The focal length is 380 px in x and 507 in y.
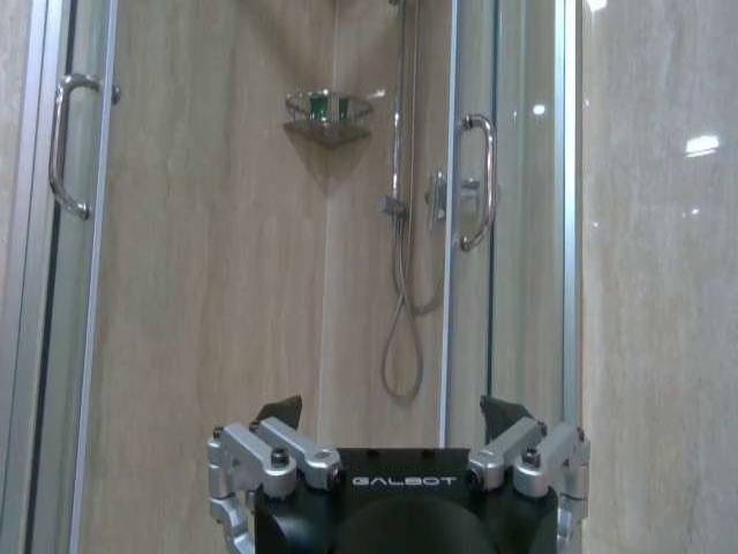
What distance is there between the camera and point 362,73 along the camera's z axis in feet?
4.530

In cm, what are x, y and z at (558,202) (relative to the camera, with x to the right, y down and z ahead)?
(41.2, -13.5, 85.1)

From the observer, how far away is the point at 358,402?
125.9 cm

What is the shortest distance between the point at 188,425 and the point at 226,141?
0.644 meters

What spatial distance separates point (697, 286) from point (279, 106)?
119.5cm

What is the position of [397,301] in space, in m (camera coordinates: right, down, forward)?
(0.069, 0.045, 1.189)

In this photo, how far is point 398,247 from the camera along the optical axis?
119.3 cm

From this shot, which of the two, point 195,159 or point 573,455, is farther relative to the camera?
point 195,159

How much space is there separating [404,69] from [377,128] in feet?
0.549

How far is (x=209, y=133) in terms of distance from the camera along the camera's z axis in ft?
3.697

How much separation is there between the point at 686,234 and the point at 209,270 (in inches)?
45.84

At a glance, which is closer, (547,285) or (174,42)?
(547,285)

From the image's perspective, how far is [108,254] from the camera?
937 mm

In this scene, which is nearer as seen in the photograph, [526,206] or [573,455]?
[573,455]

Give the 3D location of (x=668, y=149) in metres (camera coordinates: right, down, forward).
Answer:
(0.585, -0.199, 0.757)

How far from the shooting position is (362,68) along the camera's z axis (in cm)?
138.3

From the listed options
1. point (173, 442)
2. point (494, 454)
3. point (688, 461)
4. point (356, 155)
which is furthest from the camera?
point (356, 155)

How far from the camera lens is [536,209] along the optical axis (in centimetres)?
89.1

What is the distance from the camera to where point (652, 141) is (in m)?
0.773

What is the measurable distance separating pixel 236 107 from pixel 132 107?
11.71 inches

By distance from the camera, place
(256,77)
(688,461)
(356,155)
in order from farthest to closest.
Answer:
(356,155)
(256,77)
(688,461)

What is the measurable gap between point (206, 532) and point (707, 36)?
1.496 m

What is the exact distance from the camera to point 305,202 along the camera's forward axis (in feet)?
4.519
